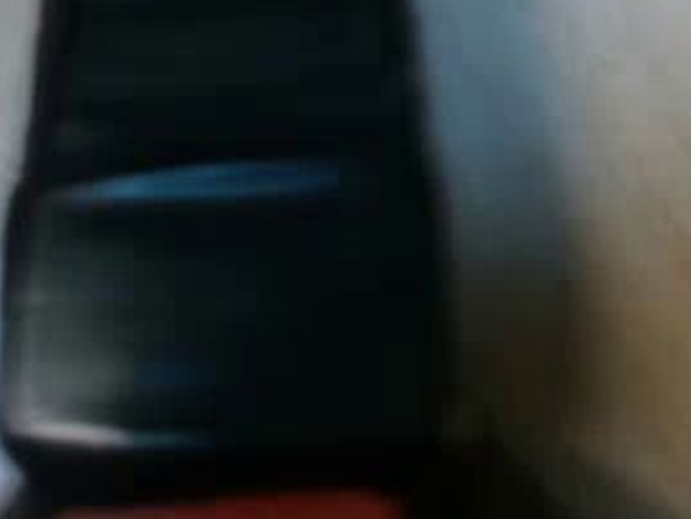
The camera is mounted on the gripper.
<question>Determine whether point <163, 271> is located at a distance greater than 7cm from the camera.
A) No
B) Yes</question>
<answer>B</answer>
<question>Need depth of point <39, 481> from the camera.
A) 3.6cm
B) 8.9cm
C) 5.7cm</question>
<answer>B</answer>
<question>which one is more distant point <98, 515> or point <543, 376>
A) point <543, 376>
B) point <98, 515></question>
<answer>A</answer>
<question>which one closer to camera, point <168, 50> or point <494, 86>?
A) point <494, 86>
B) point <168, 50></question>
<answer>B</answer>
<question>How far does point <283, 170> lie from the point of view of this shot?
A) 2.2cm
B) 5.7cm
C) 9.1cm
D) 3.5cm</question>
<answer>C</answer>
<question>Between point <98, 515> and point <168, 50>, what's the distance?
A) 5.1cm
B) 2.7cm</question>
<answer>B</answer>
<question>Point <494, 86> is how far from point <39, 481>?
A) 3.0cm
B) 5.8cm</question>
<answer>B</answer>
